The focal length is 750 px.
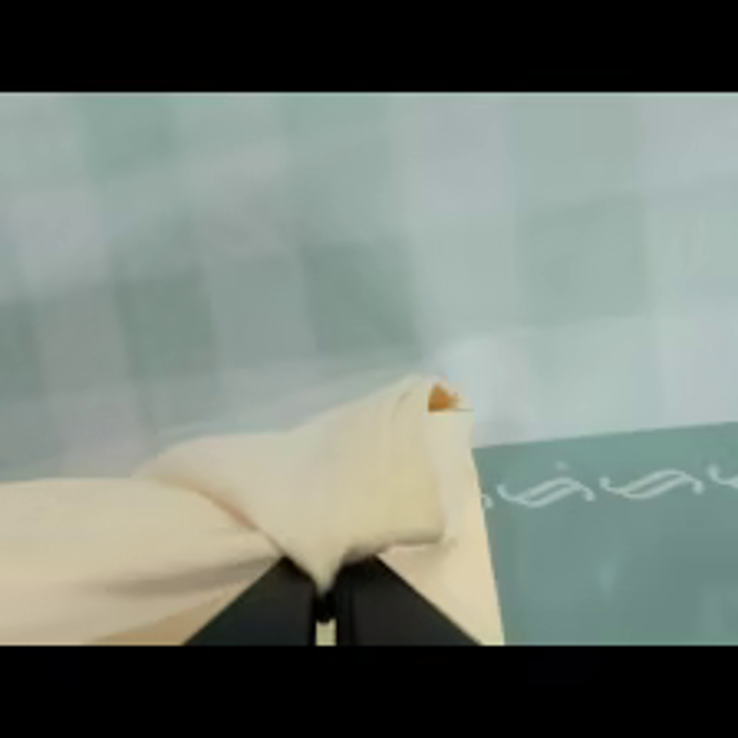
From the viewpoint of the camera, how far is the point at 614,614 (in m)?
0.282

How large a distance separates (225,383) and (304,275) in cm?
5.5

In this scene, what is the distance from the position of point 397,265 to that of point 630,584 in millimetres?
147

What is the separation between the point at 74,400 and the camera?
327 mm

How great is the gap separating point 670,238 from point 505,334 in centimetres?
6.3

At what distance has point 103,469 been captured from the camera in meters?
0.329

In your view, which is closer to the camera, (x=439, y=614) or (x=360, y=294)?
(x=439, y=614)

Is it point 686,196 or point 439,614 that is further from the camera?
point 686,196

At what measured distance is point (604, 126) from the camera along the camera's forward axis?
259 mm

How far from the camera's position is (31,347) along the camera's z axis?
0.327 meters

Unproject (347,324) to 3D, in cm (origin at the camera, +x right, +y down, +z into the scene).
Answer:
(1.0, -3.3, 29.2)

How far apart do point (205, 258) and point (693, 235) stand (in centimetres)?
17.8

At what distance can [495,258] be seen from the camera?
27.5cm

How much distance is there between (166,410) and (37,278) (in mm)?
78

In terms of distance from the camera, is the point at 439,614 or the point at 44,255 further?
the point at 44,255

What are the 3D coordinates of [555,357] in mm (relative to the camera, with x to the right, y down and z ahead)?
(85, -19, 274)

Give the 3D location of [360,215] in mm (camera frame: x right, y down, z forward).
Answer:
(15, -73, 284)

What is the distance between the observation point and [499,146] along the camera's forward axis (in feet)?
0.882

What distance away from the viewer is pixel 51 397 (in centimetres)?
33.0

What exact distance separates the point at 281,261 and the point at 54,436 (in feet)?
0.425

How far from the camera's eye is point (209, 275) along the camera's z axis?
0.992ft
